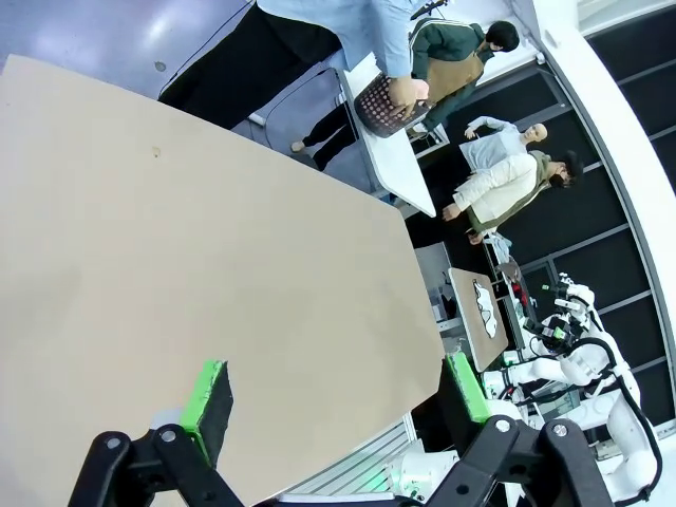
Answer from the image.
What depth would a depth sensor at the camera report for the spot at <266, 160> (centimetres)? No need to be exact.

72

Along the viewing direction, how far away is the spot at <653, 264> (centimetres)? No need to be exact.

336

The spot at <288, 58> or the spot at <59, 166>, farther from camera?

spot at <288, 58>

Is the spot at <452, 490> farther from the camera than the spot at <607, 254>, or is it the other way around?

spot at <607, 254>

What is the distance between the camera and the spot at <117, 306> (centimetres)? No need to be exact.

37

